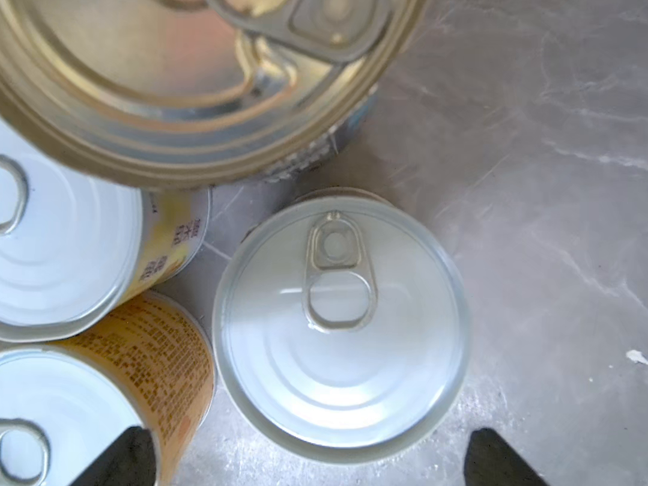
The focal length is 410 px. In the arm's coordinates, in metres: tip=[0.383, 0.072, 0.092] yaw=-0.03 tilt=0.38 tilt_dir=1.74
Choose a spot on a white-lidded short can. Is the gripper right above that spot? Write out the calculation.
White-lidded short can: pixel (341, 322)
Where the gripper would land: (311, 385)
Offset right in the image ~ 0.008 m
Offset up in the image ~ 0.019 m
Image right, in the arm's axes = (cos(yaw), sin(yaw)) = (cos(-0.03), sin(-0.03)) = (1.000, -0.030)
Image up, in the arm's axes = (-sin(yaw), cos(yaw)) = (0.030, 1.000)
Move = offset right * image right + offset up * image up = 0.008 * (1.000, -0.030) + 0.019 * (0.030, 1.000) = (0.009, 0.019) m
Target = tip + move = (0.383, 0.072) + (0.009, 0.019) = (0.392, 0.091) m
Distance to move = sqrt(0.009**2 + 0.019**2) = 0.021 m
Lined up (within 0.02 m)? 0.021 >= 0.02, so no
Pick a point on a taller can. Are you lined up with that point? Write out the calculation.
Taller can: pixel (173, 9)
Where the gripper would land: (311, 385)
Offset right in the image ~ -0.022 m
Offset up in the image ~ 0.085 m
Image right, in the arm's axes = (cos(yaw), sin(yaw)) = (cos(-0.03), sin(-0.03)) = (1.000, -0.030)
Image up, in the arm's axes = (-sin(yaw), cos(yaw)) = (0.030, 1.000)
Move = offset right * image right + offset up * image up = -0.022 * (1.000, -0.030) + 0.085 * (0.030, 1.000) = (-0.019, 0.086) m
Target = tip + move = (0.383, 0.072) + (-0.019, 0.086) = (0.364, 0.158) m
Distance to move = sqrt((-0.019)**2 + 0.086**2) = 0.088 m
Lined up (within 0.02 m)? 0.088 >= 0.02, so no
